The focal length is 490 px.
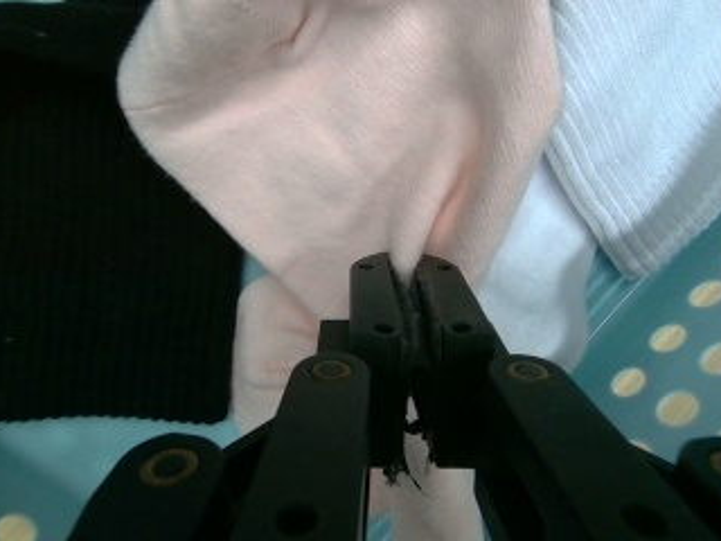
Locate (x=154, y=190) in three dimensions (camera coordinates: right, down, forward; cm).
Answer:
(-5.0, -1.9, 11.7)

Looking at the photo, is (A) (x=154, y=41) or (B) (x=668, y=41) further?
(B) (x=668, y=41)

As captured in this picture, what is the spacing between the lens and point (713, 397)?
4.15 inches

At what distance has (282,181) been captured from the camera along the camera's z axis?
106 mm

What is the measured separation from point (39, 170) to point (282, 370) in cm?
7.3

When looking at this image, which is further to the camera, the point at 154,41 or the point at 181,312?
the point at 181,312

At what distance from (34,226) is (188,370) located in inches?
1.97

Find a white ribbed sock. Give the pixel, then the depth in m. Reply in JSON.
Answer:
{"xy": [672, 125], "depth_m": 0.130}

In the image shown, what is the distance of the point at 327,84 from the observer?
10.4 cm

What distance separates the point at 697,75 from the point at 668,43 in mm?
13

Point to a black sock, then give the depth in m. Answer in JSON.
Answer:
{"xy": [68, 215], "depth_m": 0.116}

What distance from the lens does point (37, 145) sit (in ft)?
0.365

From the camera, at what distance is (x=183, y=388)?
125 millimetres

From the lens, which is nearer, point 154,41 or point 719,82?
point 154,41

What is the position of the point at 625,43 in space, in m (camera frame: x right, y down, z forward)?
(0.066, -0.056, 0.121)

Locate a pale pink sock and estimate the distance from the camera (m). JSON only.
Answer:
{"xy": [332, 136], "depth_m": 0.105}

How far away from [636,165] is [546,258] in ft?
0.109

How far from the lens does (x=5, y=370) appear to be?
0.117m

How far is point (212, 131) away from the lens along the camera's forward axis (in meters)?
0.100

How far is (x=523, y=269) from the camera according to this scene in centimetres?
13.1
